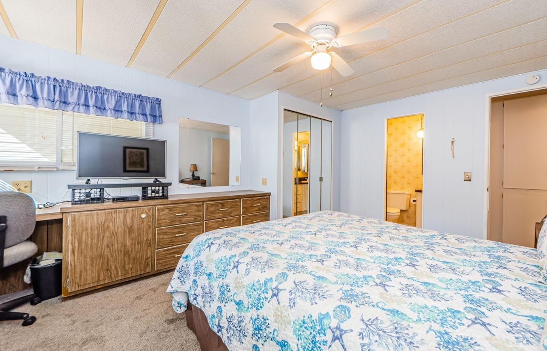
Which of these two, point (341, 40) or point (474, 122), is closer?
point (341, 40)

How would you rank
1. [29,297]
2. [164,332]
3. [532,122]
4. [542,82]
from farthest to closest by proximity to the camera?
[532,122]
[542,82]
[29,297]
[164,332]

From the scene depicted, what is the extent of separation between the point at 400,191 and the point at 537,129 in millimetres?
2208

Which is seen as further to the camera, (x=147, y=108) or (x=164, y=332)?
(x=147, y=108)

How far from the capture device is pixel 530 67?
2.53 m

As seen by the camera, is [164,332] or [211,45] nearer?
[164,332]

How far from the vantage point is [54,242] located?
8.22 feet

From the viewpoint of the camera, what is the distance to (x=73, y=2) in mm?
1787

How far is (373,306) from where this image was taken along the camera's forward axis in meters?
0.84

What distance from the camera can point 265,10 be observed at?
5.84 feet

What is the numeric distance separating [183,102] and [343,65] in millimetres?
2205

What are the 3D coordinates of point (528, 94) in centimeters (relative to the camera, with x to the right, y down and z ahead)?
(333, -106, 294)

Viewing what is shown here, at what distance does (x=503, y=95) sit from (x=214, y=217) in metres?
3.99

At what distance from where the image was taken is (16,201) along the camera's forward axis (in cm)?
181

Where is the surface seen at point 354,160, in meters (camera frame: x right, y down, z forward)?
(1.55, -0.28, 4.40)

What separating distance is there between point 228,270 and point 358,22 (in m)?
2.09

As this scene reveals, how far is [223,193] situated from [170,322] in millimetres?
1889

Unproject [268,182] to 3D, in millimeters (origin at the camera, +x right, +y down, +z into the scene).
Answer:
(-69, 118, 3700)

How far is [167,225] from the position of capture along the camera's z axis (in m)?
2.70

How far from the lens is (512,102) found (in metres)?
3.28

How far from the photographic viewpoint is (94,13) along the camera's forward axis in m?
1.89

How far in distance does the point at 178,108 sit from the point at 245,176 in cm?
141

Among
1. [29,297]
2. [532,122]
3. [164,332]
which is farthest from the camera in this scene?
[532,122]
